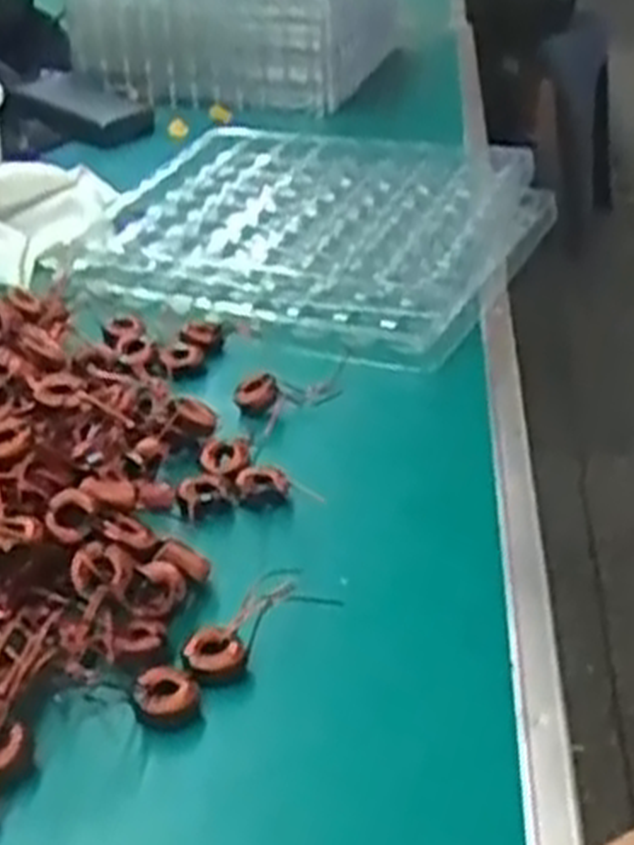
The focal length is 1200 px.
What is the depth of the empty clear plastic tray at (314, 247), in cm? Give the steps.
Opposite edges: (105, 213), (520, 269)
Real span ≈ 32.5 cm
Apparent span = √((520 − 105)² + (269 − 213)²) = 419 px
Distance = focal length × real span / apparent span = 1200 × 32.5 / 419 = 93.1 cm
